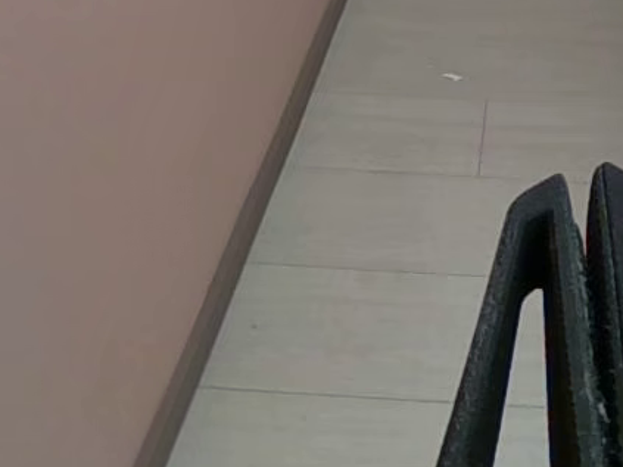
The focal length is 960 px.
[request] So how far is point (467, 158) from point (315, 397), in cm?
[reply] 45 cm
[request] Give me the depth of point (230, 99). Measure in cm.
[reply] 108 cm
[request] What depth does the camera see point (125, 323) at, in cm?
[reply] 84 cm
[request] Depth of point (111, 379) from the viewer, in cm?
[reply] 82 cm
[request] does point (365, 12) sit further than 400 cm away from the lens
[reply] no
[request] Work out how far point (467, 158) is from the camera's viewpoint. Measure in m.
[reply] 1.29 m
